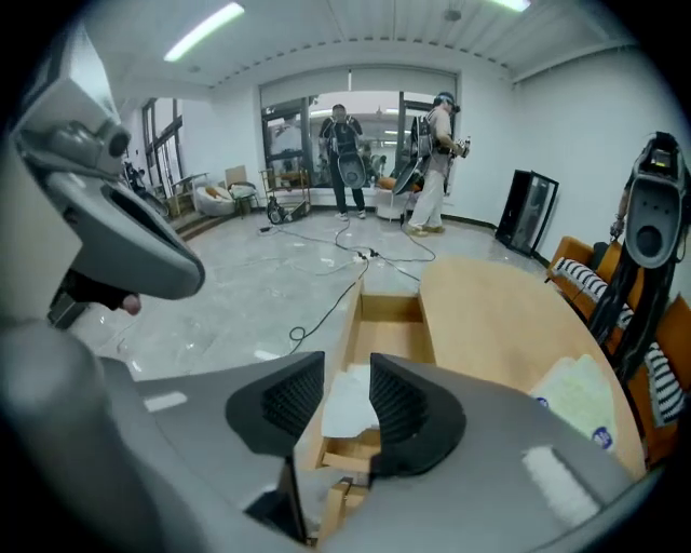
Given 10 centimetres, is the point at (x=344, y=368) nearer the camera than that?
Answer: no
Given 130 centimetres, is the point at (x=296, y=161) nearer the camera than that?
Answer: no
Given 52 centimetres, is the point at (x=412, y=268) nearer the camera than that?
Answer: no
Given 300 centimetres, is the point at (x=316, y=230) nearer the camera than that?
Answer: yes
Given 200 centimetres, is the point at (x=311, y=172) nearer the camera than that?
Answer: no
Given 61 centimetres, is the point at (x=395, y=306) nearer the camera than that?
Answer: yes
